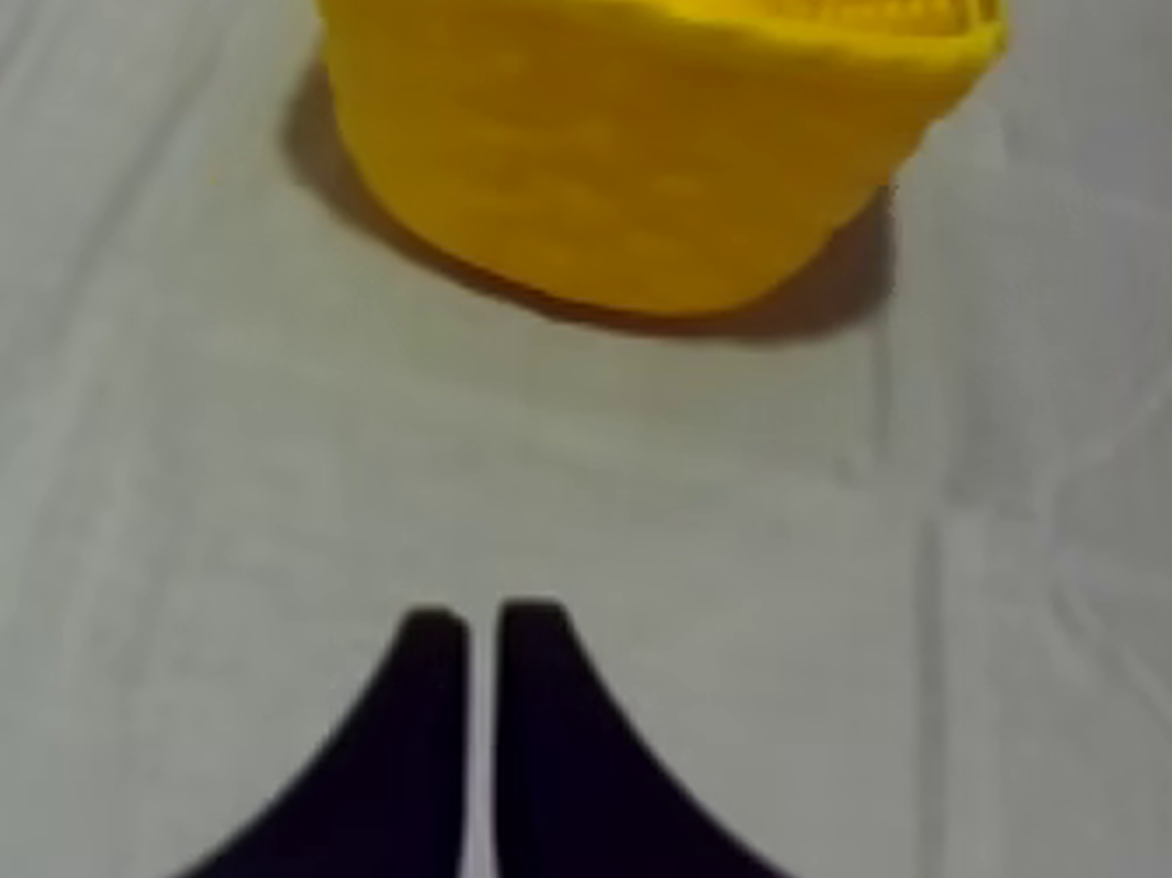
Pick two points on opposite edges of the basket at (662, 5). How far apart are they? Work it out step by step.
Real span ≈ 16.6 cm
Edge pixels: (327, 26), (1002, 26)
Span in pixels = 1002 − 327 = 675 px
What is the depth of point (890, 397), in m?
0.379
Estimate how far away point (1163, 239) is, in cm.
46.4
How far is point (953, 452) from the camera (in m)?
0.370
